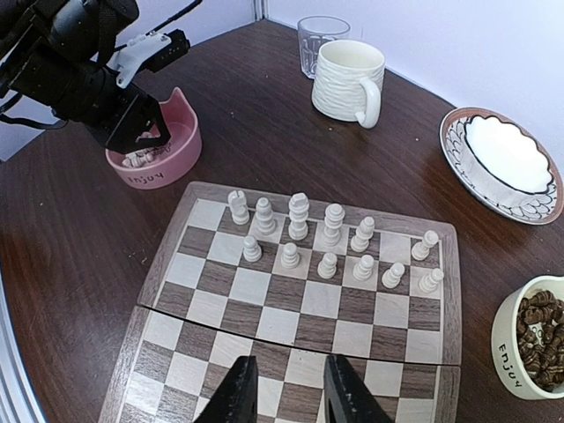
Determine whether the surface at column 524, row 82 is located at a distance greater than 20 centimetres from the camera. True or false? True.
The surface at column 226, row 150 vs the surface at column 77, row 38, which is nearer the lens? The surface at column 77, row 38 is the nearer one.
Give me the range from the camera to the surface at column 379, row 17. Close to 45.4 centimetres.
What depth would a depth sensor at the camera report for the surface at column 240, row 185? I'd estimate 34.1 centimetres.
Under 20 centimetres from the camera, the surface at column 420, row 232? True or false? False.
Depth to the surface at column 359, row 107, please. The surface at column 359, row 107 sits about 37.7 centimetres away.
